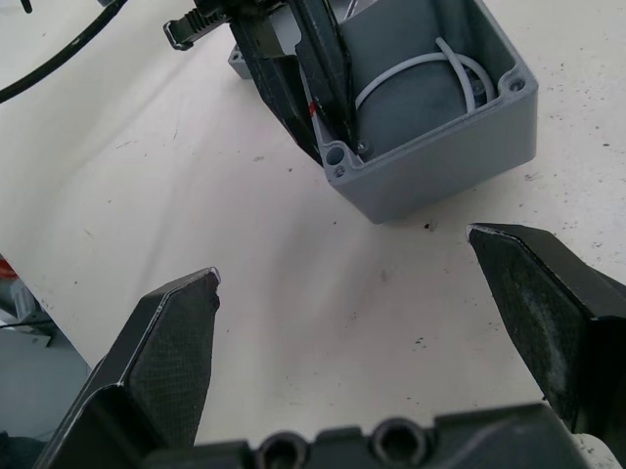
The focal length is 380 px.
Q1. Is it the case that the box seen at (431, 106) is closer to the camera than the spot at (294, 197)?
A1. Yes.

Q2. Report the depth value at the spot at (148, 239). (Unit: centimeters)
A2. 20.8cm.

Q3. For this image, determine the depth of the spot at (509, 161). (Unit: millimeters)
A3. 128mm.

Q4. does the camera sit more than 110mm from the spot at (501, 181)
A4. Yes.

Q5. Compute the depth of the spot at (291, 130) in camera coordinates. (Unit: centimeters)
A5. 15.3cm.

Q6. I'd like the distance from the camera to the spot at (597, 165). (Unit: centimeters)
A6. 14.7cm.

